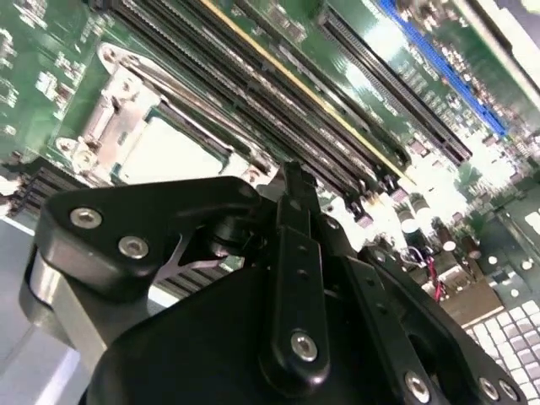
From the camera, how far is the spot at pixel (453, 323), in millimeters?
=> Maybe 98 mm.
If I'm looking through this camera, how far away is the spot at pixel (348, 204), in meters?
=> Around 0.161 m.
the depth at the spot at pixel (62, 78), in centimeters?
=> Roughly 14.8 cm from the viewpoint.
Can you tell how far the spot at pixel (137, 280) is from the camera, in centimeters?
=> Around 7.0 cm.
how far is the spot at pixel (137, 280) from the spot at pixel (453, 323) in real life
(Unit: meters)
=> roughly 0.089 m
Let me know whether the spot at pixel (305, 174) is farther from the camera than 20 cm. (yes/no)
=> no
